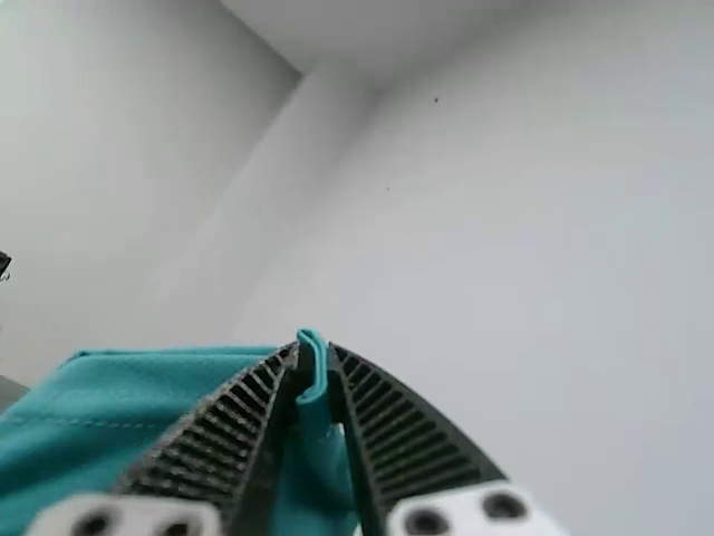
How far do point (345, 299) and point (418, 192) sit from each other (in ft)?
0.769

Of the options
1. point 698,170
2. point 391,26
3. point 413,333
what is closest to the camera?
point 698,170

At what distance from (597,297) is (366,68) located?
40.23 inches

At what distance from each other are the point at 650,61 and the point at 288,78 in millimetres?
1033

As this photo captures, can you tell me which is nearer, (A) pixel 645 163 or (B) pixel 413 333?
(A) pixel 645 163

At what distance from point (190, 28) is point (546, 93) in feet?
3.314

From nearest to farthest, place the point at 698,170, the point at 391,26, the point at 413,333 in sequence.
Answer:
the point at 698,170 < the point at 413,333 < the point at 391,26

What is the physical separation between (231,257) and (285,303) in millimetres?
273

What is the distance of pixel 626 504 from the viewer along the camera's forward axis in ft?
1.283

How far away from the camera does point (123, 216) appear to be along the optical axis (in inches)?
52.43

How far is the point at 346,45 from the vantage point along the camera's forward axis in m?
1.311

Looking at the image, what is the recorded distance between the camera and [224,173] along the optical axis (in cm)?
142.5

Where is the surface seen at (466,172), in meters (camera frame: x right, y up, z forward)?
(0.189, 0.146, 0.829)

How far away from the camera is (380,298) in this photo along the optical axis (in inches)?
32.15

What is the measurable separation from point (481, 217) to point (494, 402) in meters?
0.292

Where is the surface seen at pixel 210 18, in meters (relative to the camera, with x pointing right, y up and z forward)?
(-0.384, 0.663, 1.390)

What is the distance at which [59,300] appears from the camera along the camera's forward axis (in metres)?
1.285

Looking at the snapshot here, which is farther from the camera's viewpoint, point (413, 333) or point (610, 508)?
point (413, 333)

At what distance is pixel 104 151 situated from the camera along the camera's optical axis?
1.310 metres

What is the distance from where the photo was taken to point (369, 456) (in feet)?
0.300

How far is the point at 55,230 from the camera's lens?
4.182 feet

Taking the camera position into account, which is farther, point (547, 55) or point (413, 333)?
point (547, 55)

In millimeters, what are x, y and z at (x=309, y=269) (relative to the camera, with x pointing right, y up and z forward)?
(-90, -18, 1105)
